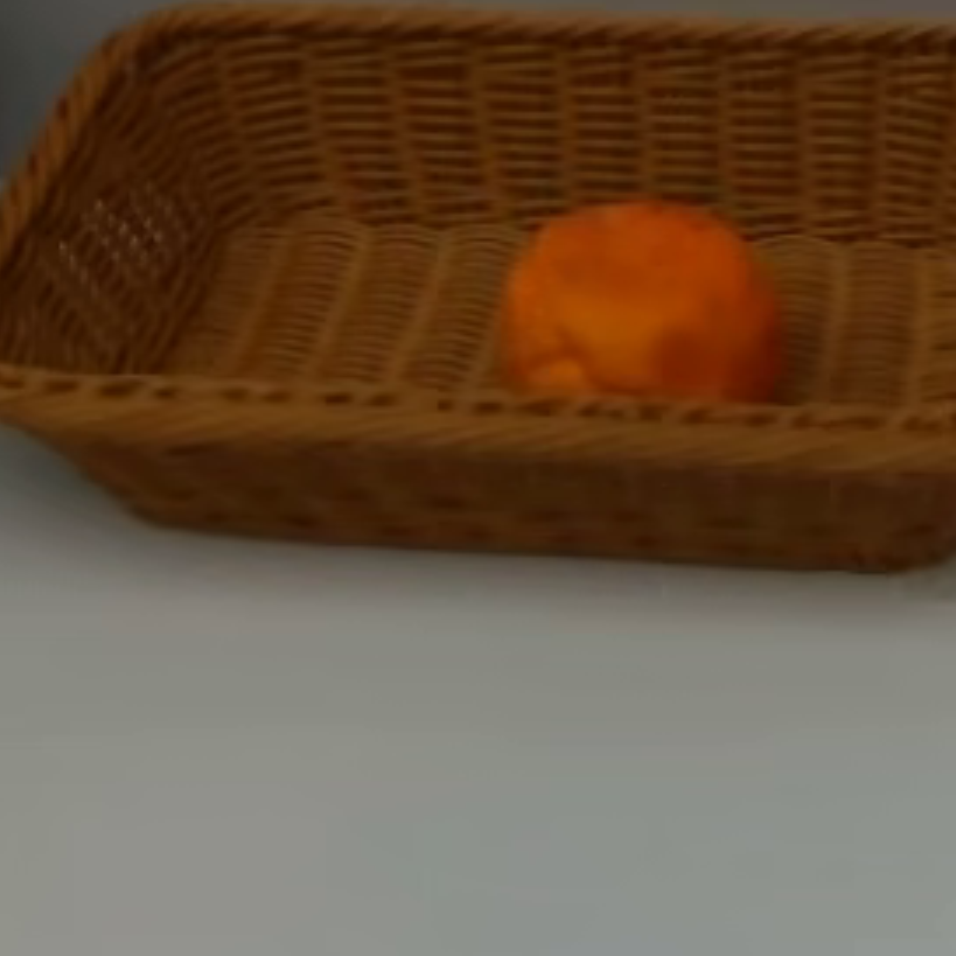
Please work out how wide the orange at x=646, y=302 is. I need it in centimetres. 7.2 centimetres wide.
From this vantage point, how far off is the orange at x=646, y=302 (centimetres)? It's roughly 53.2 centimetres from the lens.
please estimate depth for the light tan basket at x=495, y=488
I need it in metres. Depth: 0.536 metres.
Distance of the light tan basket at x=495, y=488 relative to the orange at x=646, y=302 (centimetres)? Somewhere around 6.0 centimetres.
